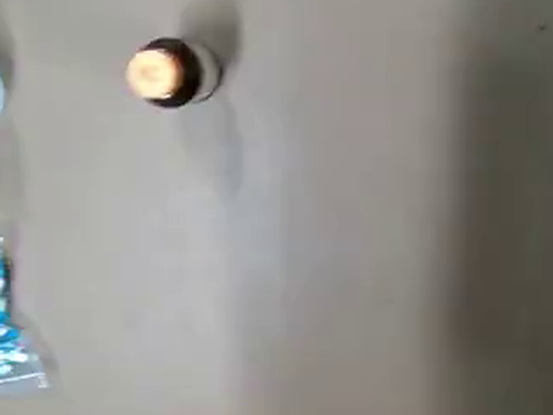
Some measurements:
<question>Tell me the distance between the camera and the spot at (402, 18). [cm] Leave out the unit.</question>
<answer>49</answer>
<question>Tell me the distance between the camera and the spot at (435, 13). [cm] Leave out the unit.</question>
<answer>48</answer>
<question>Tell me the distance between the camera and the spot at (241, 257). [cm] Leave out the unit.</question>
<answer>53</answer>
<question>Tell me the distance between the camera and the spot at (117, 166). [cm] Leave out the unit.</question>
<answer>54</answer>
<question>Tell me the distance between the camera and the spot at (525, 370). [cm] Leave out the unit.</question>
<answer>52</answer>
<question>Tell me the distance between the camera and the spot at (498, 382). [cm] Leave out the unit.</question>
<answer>52</answer>
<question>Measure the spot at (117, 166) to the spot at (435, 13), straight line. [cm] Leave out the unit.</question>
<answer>26</answer>
